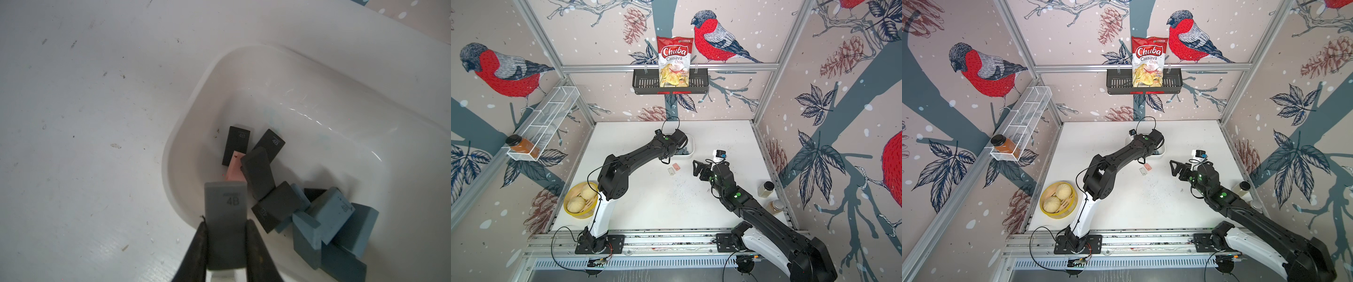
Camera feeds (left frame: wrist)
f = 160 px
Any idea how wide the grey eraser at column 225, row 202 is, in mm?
22 millimeters

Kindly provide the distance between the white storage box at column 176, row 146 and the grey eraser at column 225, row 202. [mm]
65 millimeters

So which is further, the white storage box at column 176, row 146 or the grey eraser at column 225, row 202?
the white storage box

